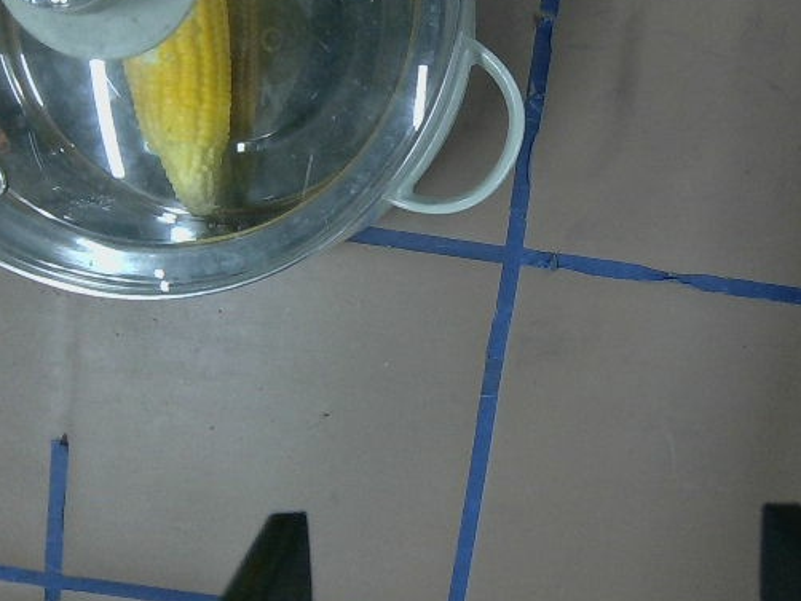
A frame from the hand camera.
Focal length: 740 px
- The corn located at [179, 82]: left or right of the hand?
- left
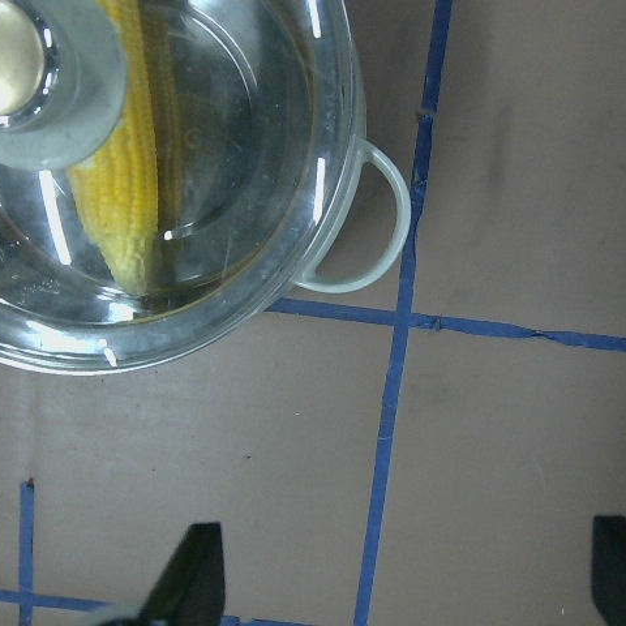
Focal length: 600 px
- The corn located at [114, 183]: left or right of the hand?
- left
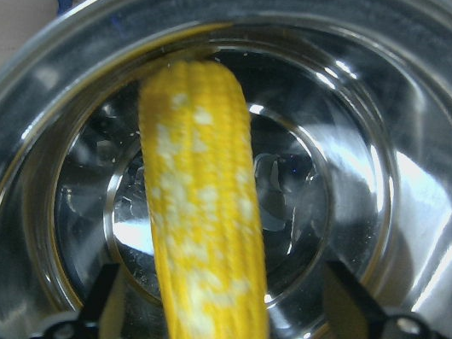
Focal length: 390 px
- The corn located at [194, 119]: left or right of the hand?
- left
